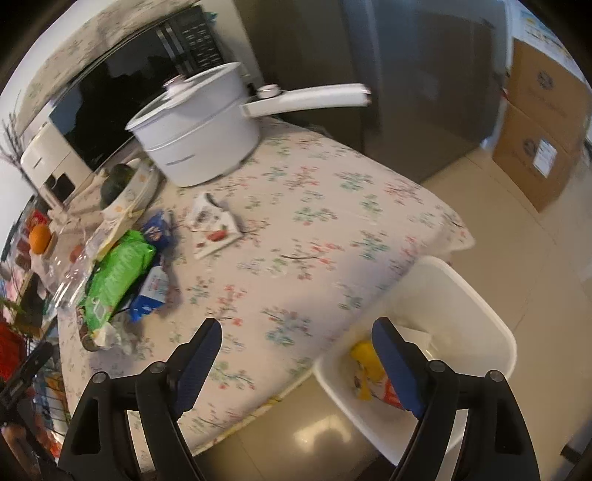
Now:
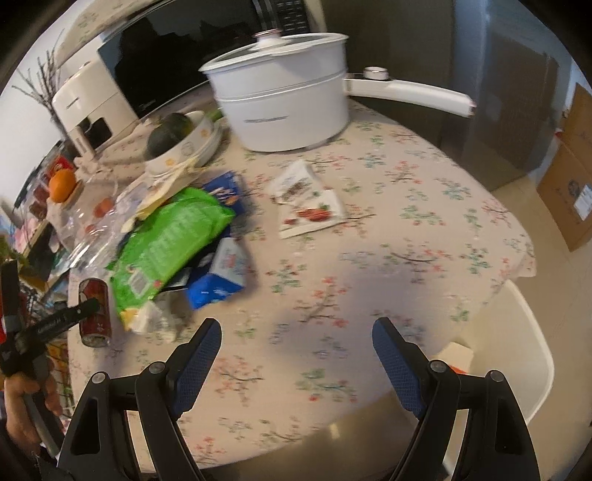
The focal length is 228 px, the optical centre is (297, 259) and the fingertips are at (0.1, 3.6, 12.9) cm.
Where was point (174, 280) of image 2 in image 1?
[121, 305]
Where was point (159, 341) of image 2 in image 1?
[123, 355]
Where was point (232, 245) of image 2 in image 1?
[158, 272]
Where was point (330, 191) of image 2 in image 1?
[226, 213]
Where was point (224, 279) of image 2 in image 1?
[150, 298]
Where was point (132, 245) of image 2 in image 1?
[94, 282]
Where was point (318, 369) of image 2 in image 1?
[224, 362]
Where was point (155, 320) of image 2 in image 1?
[111, 336]
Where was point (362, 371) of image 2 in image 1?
[256, 362]
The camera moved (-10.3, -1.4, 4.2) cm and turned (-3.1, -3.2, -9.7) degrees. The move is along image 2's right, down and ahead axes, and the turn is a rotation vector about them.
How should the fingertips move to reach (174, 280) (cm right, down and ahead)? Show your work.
Match in image 1: (121, 305)
Lens distortion: too large to triangulate
Depth by eye ≈ 21.7 cm
Right of the camera ≈ -13.1 cm
Down from the camera ≈ 2.2 cm
From the fingertips = (right, down, depth) - fingertips = (-13.1, 2.2, 21.7) - (0.1, 3.6, 12.9) = (-13.2, -1.4, 8.8) cm
Is that point where the fingertips would close? no
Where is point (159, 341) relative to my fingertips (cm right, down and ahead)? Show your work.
Match in image 1: (123, 355)
Lens distortion: too large to triangulate
Depth by eye ≈ 23.4 cm
Right of the camera ≈ -17.2 cm
Down from the camera ≈ 10.2 cm
From the fingertips = (right, down, depth) - fingertips = (-17.2, 10.2, 23.4) - (0.1, 3.6, 12.9) = (-17.3, 6.6, 10.5) cm
Is that point where the fingertips would close? no
